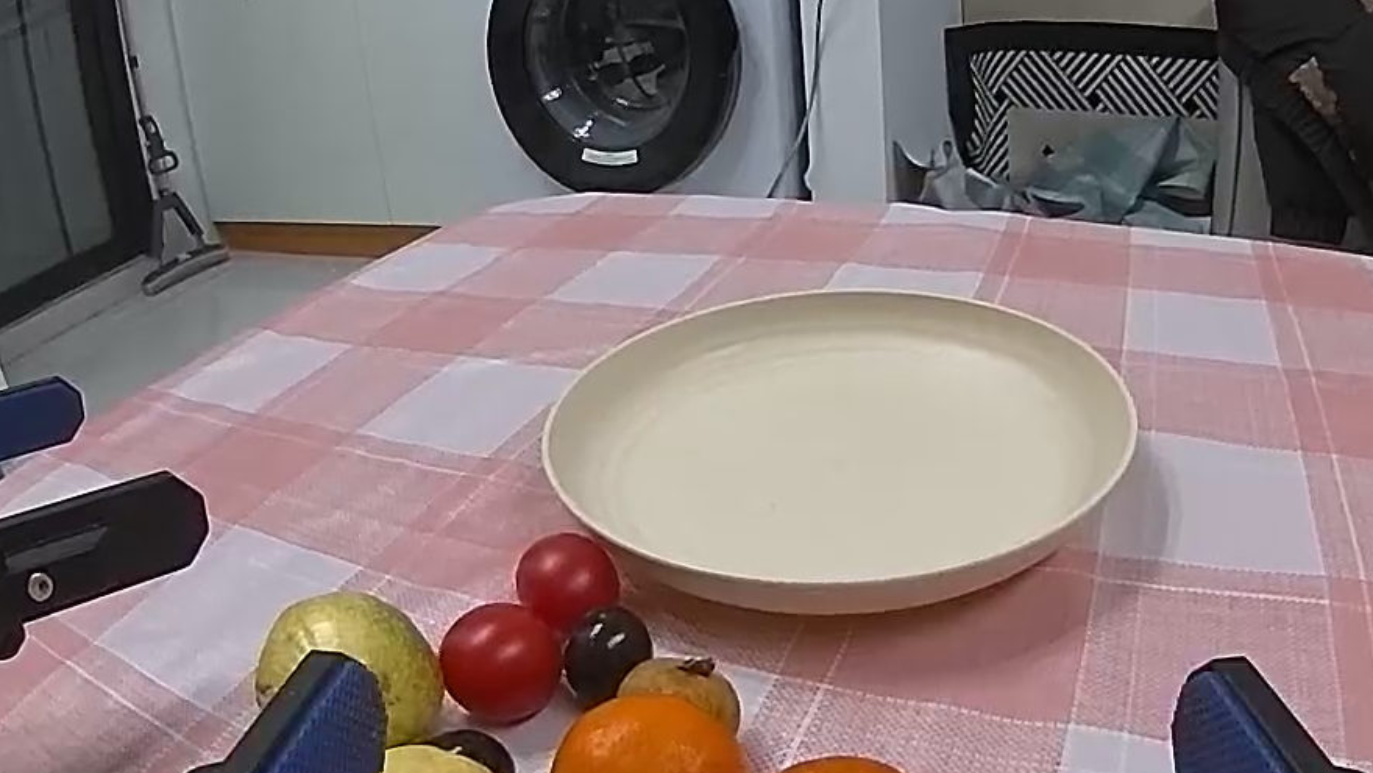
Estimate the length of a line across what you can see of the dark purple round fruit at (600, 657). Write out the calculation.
Actual size ≈ 2.7 cm
Endpoints: (568, 690), (639, 619)
Apparent size = √((639 - 568)² + (690 - 619)²) = 100 px
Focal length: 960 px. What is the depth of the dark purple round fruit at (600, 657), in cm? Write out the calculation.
Distance from the camera = focal length · actual size / apparent size = 960 · 2.7 / 100 = 25.9 cm
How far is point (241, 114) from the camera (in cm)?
223.3
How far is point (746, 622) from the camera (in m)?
0.276
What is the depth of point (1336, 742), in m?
0.205
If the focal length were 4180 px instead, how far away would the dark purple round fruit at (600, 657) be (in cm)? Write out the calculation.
Distance from the camera = focal length · actual size / apparent size = 4180 · 2.7 / 100 = 112.9 cm
